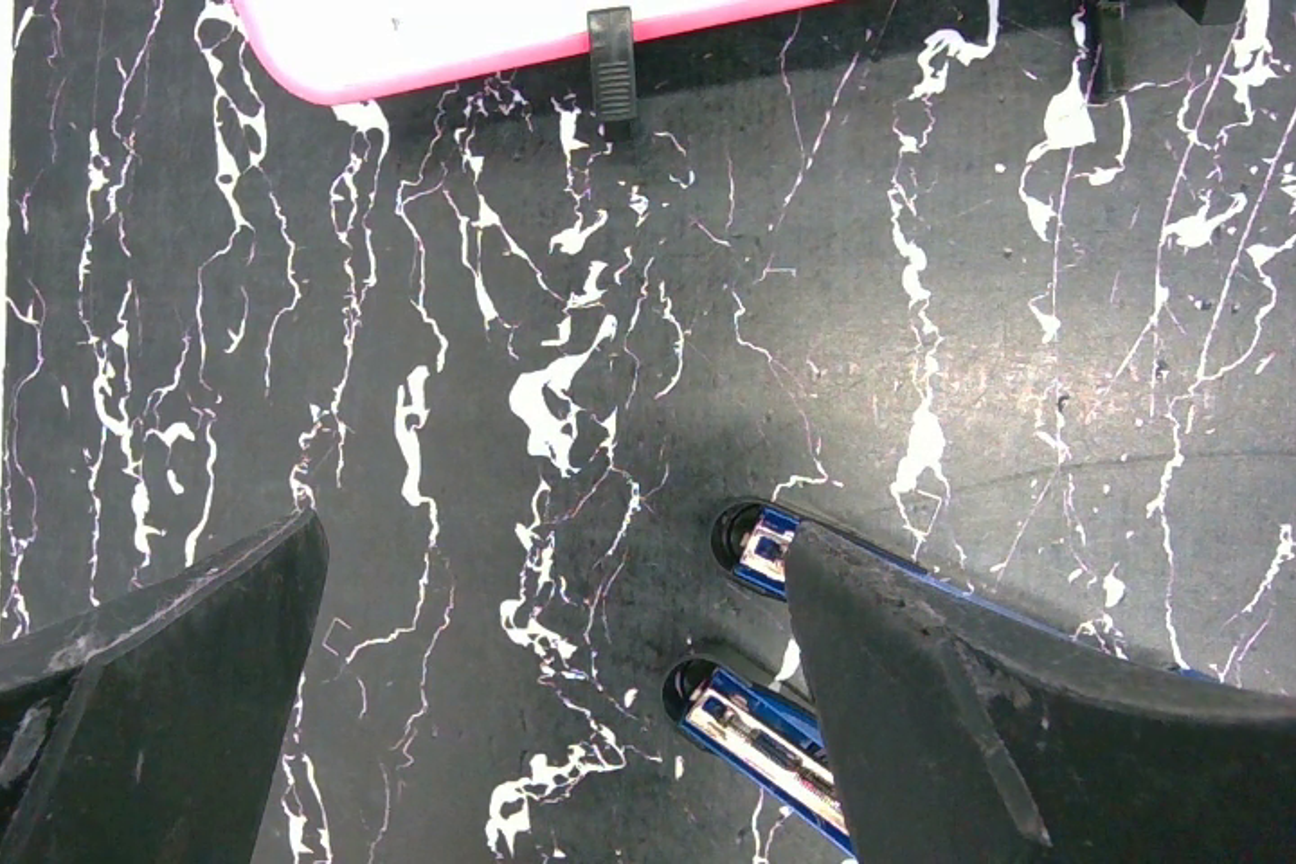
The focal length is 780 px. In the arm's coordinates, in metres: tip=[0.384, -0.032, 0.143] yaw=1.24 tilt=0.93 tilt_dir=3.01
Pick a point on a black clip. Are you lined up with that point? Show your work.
Black clip: pixel (616, 35)
Where the gripper would land if lowered vertically: (648, 498)
Offset right in the image ~ -0.001 m
Offset up in the image ~ 0.135 m
Image right, in the arm's axes = (cos(yaw), sin(yaw)) = (cos(1.24), sin(1.24)) = (0.325, 0.946)
Image up, in the arm's axes = (-sin(yaw), cos(yaw)) = (-0.946, 0.325)
Move = offset right * image right + offset up * image up = -0.001 * (0.325, 0.946) + 0.135 * (-0.946, 0.325) = (-0.128, 0.043) m
Goal = tip + move = (0.384, -0.032) + (-0.128, 0.043) = (0.256, 0.011) m
Distance to move = sqrt((-0.128)**2 + 0.043**2) = 0.135 m
Lined up (within 0.02 m)? 0.135 >= 0.02, so no
